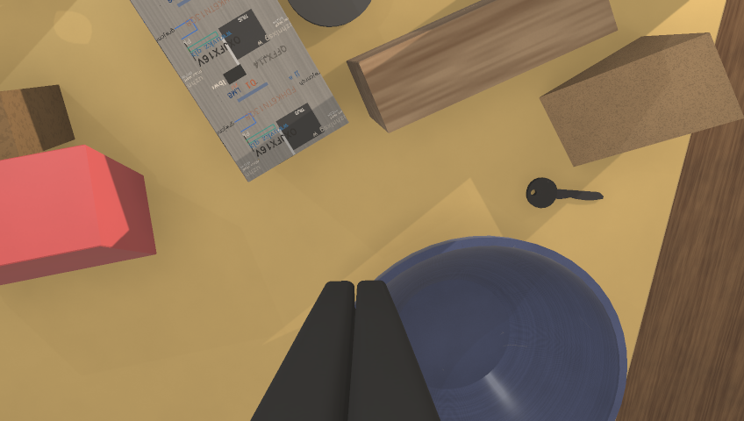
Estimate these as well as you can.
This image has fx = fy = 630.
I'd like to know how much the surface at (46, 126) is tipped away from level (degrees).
90
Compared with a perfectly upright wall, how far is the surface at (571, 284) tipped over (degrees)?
23
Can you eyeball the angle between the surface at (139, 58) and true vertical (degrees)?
90
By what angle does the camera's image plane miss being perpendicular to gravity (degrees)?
15
